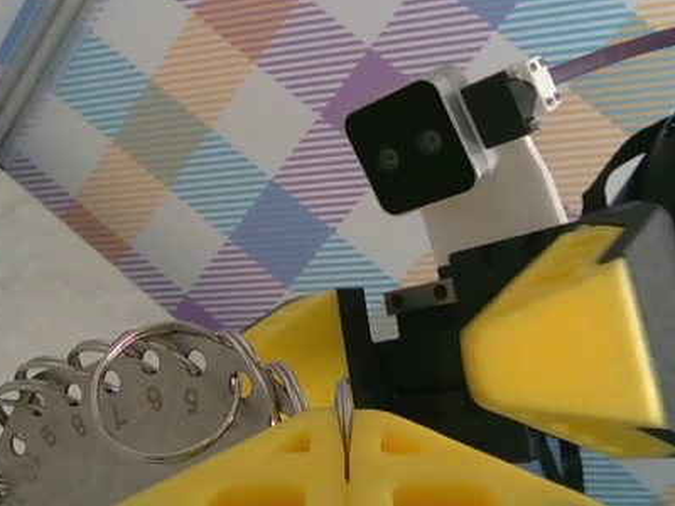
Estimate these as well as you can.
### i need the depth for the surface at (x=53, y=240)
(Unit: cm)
Close to 67.5 cm.

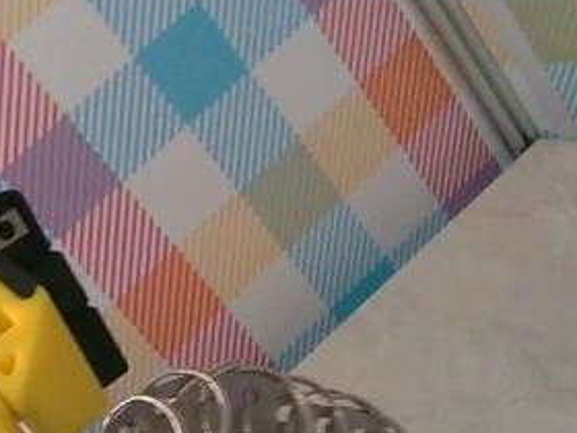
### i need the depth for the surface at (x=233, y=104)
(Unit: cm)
Close to 83.8 cm.

